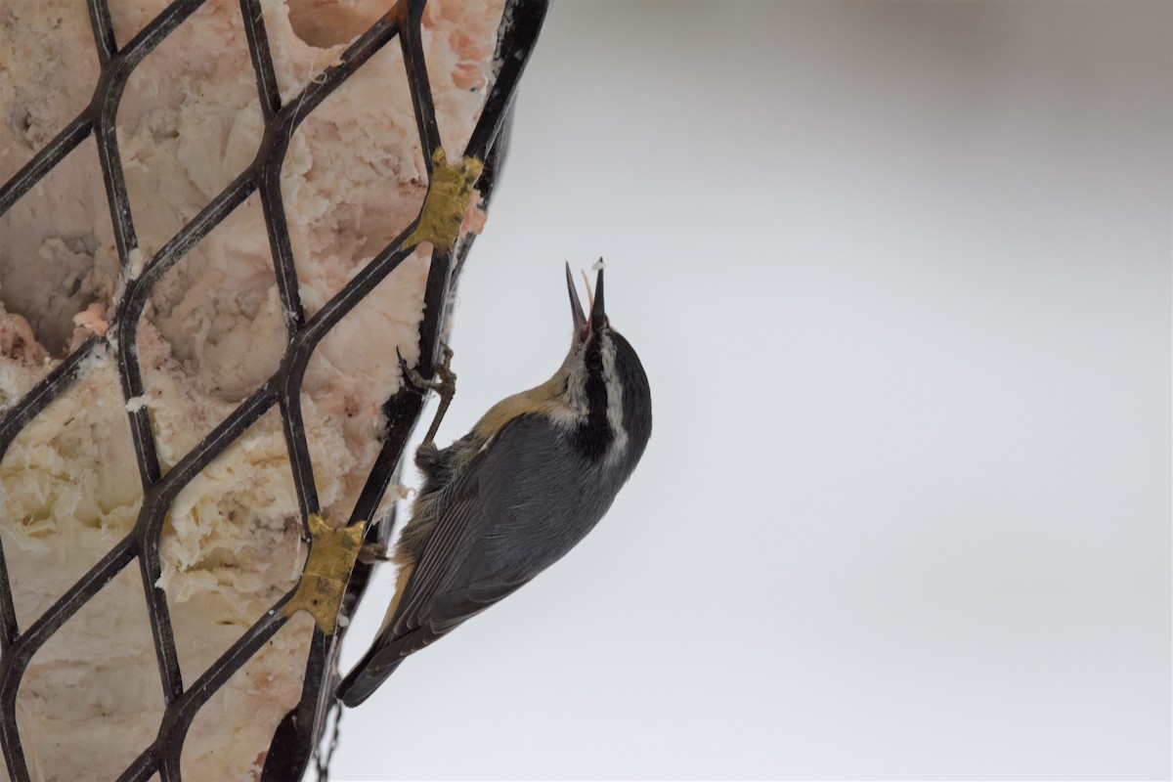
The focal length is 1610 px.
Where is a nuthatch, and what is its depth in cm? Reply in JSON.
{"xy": [512, 493], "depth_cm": 32.3}
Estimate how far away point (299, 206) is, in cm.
26.0
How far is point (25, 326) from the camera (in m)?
0.26
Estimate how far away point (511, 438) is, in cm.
33.4
